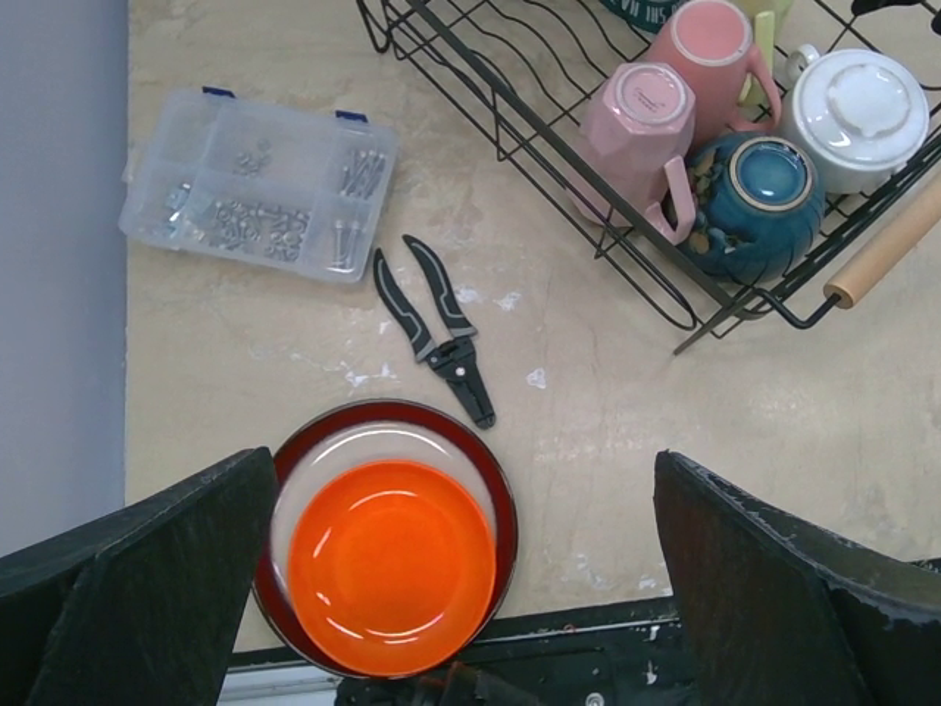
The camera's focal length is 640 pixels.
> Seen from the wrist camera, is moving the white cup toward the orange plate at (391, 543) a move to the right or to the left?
Left.
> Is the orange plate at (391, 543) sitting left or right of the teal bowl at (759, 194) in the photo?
Left.
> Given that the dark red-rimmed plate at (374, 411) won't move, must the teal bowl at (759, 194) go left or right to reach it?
Left.
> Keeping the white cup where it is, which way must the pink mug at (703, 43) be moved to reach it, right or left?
Right.
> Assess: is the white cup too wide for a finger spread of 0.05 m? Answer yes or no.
Yes.
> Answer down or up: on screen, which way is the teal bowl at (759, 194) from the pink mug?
Down.
